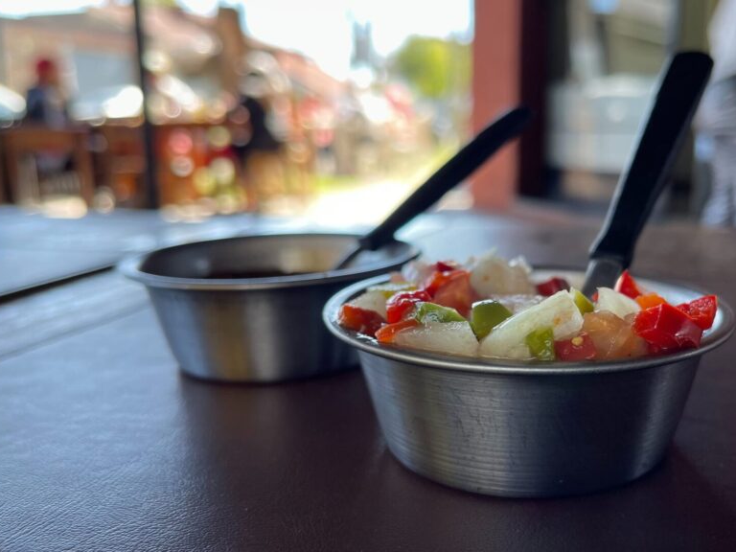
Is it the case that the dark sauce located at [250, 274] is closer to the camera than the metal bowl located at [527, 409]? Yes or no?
No.
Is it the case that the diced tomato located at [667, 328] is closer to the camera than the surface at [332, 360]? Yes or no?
Yes.
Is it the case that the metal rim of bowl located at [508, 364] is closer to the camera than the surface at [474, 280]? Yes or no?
Yes.
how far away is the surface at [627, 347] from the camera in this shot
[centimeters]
Roughly 22.9 centimeters from the viewpoint.
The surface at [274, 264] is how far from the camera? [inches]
Estimated at 13.9 inches.
